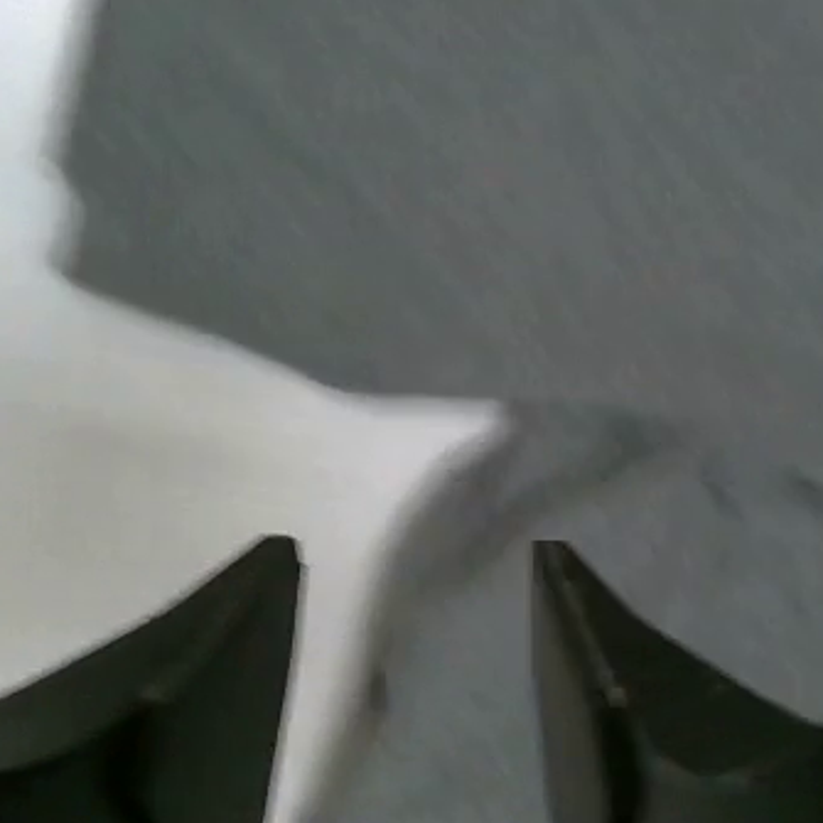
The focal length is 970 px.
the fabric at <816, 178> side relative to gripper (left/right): Right
